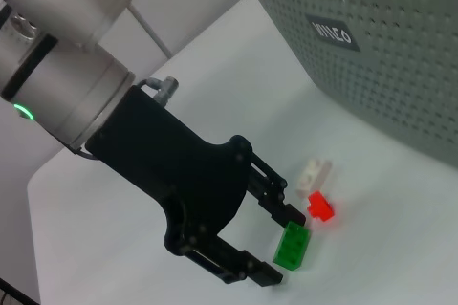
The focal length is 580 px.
I'm curious how wide the green block is. [cm] Round it. Just the number. Answer: 2
